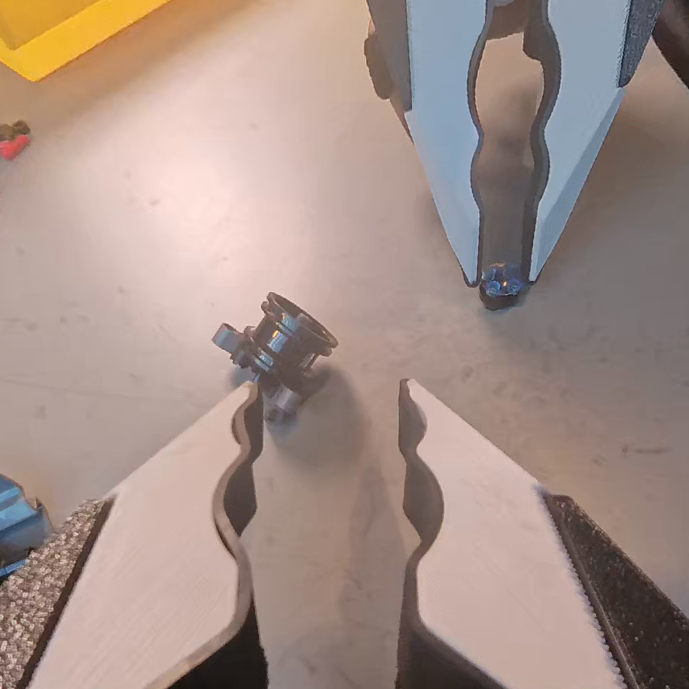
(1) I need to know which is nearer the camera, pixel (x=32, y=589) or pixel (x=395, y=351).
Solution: pixel (x=32, y=589)
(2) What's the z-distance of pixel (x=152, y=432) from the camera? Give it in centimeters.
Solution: 20.1 centimetres
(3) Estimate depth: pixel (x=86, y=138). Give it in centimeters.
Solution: 30.9 centimetres
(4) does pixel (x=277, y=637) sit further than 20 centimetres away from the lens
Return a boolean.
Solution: false
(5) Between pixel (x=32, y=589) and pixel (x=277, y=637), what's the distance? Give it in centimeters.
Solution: 10.3 centimetres
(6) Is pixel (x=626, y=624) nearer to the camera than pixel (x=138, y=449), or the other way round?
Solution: pixel (x=626, y=624)
